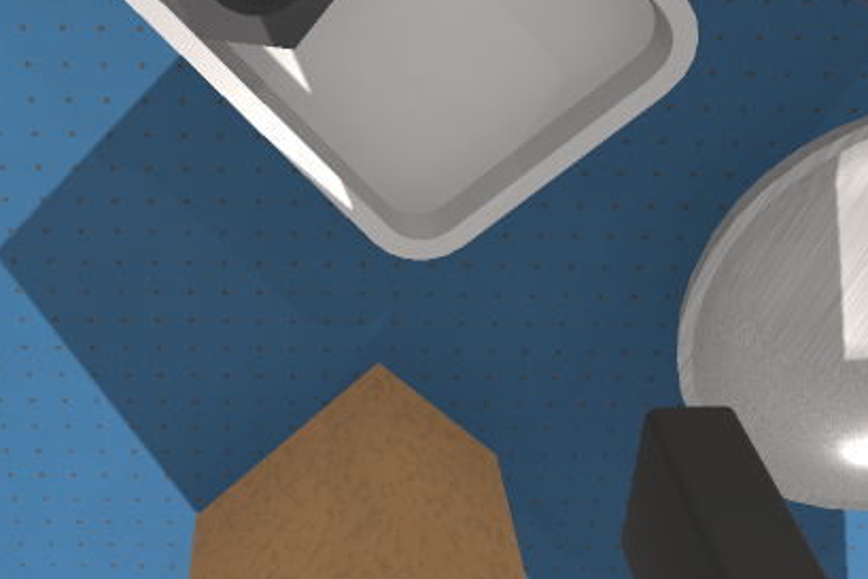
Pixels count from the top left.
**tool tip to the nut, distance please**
Roughly 10.7 centimeters

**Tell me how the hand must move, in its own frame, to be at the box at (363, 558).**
Right: 1.7 centimeters, down: 8.0 centimeters and forward: 6.1 centimeters

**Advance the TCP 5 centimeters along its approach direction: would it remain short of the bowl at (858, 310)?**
Yes

